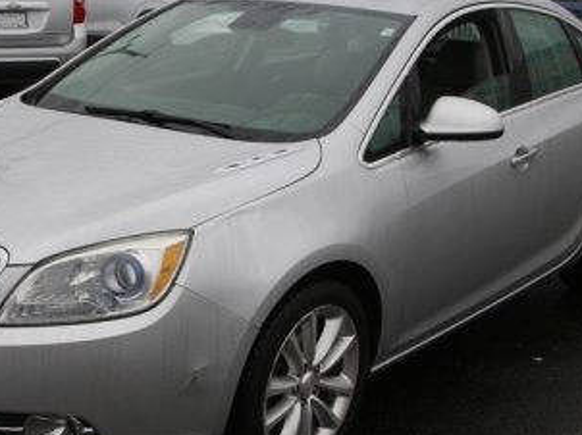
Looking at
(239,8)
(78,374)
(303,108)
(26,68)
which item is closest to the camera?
(78,374)

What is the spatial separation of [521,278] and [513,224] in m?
0.35

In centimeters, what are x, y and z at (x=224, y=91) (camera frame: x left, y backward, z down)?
(26, -434, -49)

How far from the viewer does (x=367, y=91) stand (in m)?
4.09

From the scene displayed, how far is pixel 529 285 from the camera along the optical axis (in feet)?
16.7

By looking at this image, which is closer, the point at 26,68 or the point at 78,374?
the point at 78,374

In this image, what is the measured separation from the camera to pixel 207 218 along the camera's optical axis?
3328mm

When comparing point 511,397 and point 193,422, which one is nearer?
point 193,422

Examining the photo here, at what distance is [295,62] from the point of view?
4.38 meters

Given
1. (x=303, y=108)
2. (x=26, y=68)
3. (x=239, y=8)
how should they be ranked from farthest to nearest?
1. (x=26, y=68)
2. (x=239, y=8)
3. (x=303, y=108)

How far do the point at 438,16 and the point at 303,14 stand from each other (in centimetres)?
55

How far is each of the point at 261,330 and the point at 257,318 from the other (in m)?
0.08

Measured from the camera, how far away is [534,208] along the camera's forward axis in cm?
490

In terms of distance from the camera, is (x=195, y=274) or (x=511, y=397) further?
(x=511, y=397)

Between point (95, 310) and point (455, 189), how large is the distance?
170 cm

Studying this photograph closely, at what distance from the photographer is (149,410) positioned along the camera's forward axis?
3185mm

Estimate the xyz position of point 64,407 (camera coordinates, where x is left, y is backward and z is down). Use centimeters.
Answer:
(65, -311, 54)

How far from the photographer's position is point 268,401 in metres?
3.62

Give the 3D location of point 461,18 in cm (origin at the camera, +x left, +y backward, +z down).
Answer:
(-69, -467, -81)

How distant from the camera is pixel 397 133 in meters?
4.11

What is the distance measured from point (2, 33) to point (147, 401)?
8.05 metres

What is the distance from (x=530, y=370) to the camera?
16.5 ft

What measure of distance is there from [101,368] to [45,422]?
26 centimetres
